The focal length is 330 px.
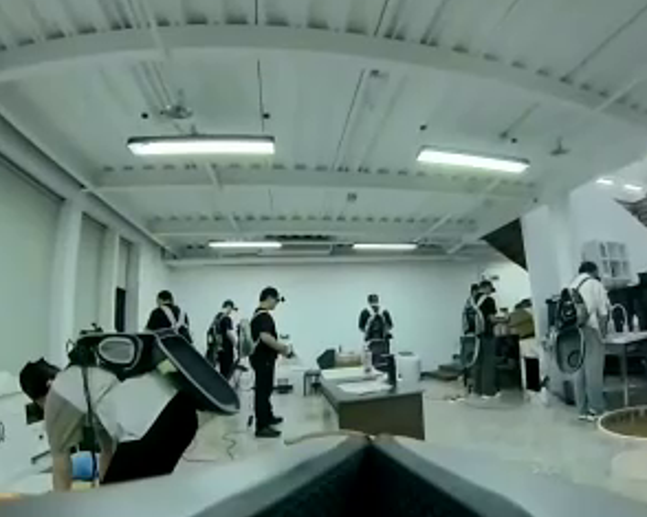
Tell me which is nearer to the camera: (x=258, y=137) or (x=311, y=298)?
(x=258, y=137)

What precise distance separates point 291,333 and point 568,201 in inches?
168.18

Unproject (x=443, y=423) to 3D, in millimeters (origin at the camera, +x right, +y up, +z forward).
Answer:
(1245, -1774, 3147)

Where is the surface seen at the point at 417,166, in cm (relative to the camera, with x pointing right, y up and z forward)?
(103.0, 105.2, 356.5)

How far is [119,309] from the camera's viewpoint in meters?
4.515

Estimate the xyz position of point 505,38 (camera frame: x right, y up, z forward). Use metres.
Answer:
(1.121, 1.453, 1.733)

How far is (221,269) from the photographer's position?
5.050 meters

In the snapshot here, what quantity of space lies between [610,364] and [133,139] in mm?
5029

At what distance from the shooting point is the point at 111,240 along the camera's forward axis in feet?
13.823

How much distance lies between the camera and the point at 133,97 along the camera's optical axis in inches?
91.85

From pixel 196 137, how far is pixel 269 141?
561 millimetres

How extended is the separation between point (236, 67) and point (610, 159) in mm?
3913

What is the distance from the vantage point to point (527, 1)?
4.690ft

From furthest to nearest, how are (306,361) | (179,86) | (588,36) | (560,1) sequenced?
1. (306,361)
2. (179,86)
3. (588,36)
4. (560,1)

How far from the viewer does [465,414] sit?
3.331 meters

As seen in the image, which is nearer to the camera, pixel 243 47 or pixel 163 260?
pixel 243 47

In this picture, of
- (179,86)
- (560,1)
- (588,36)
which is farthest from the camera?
(179,86)

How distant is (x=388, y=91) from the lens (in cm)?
237.2

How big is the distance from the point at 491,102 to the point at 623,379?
284.2 cm

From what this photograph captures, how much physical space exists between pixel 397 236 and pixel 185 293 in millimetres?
3291

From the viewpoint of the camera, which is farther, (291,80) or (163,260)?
(163,260)

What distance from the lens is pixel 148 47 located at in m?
1.646

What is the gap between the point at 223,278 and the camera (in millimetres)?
5030
